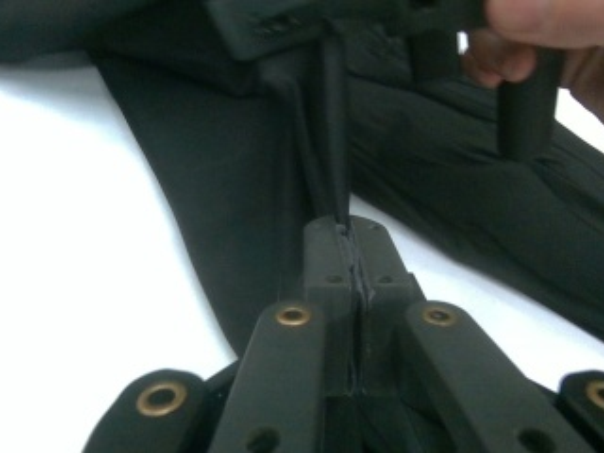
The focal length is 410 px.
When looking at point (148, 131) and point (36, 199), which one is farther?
point (148, 131)

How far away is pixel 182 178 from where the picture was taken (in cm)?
16.8

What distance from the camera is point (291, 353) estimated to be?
0.063 meters

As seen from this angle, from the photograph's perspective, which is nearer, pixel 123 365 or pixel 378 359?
pixel 378 359

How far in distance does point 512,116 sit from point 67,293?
18.7cm

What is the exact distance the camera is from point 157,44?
19.1 cm

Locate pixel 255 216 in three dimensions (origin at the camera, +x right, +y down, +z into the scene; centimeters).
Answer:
(-1.8, -0.4, 16.2)

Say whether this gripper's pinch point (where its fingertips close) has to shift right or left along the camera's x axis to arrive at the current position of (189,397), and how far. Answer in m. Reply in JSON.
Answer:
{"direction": "left", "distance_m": 0.026}

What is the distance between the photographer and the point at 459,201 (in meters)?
0.234

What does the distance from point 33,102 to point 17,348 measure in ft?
0.362

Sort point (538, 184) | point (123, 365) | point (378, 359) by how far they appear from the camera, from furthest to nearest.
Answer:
point (538, 184) > point (123, 365) > point (378, 359)

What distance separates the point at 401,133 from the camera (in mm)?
250

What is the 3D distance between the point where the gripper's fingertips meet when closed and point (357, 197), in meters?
0.104

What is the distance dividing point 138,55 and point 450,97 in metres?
0.206

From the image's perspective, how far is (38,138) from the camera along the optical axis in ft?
0.558

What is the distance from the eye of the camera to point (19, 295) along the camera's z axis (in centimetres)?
13.5

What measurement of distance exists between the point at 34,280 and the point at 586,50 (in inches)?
8.49

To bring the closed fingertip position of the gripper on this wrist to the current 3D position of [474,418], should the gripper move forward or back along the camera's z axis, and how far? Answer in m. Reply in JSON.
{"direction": "back", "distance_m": 0.063}

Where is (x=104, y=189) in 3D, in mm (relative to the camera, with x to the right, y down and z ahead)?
(-81, -15, 167)

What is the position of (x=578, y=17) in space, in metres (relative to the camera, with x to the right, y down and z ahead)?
(0.072, -0.054, 0.106)

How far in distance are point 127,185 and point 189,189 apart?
28 millimetres

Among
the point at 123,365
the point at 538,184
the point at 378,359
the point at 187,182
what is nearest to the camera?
the point at 378,359

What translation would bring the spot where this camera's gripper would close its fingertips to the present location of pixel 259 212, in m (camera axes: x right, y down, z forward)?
(-0.026, -0.013, 0.049)

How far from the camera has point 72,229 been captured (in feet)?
0.505

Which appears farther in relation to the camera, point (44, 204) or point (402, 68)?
point (402, 68)

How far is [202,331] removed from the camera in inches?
5.72

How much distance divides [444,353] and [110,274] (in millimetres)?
126
